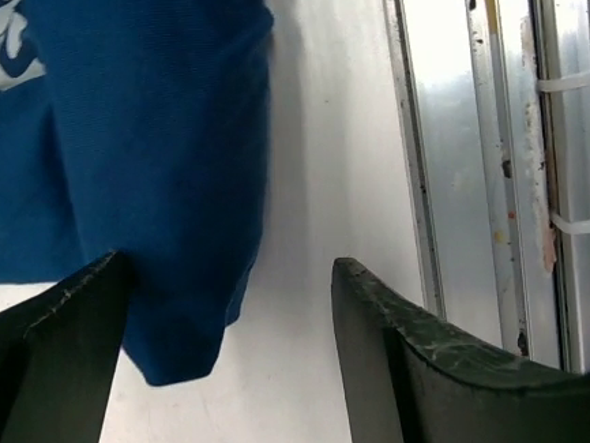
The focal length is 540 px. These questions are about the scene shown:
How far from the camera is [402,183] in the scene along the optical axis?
18.7 cm

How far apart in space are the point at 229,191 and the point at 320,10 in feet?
0.227

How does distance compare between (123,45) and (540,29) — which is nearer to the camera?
(123,45)

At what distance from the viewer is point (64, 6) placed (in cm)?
13.3

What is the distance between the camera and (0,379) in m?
0.072

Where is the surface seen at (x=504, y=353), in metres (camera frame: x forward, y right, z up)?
(0.087, 0.033, -0.021)

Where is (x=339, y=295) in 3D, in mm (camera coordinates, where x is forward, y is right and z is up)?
(134, 11, -18)

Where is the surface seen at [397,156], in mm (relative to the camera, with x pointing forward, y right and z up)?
(184, 34, 22)

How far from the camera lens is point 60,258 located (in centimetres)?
19.8

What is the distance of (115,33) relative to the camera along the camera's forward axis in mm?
133

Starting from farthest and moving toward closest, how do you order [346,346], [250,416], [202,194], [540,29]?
1. [250,416]
2. [540,29]
3. [202,194]
4. [346,346]

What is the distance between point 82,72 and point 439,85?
0.383 feet

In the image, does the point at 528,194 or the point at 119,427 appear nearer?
the point at 528,194

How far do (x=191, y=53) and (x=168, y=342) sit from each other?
8.2 centimetres

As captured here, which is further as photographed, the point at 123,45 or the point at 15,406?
the point at 123,45

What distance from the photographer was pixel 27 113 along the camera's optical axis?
176 millimetres

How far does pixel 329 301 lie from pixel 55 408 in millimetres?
124

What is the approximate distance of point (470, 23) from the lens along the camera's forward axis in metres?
0.185

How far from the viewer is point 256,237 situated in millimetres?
166

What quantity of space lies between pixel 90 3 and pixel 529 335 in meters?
0.192

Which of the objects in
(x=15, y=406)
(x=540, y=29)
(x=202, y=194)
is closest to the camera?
(x=15, y=406)

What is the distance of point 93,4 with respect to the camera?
0.132 m
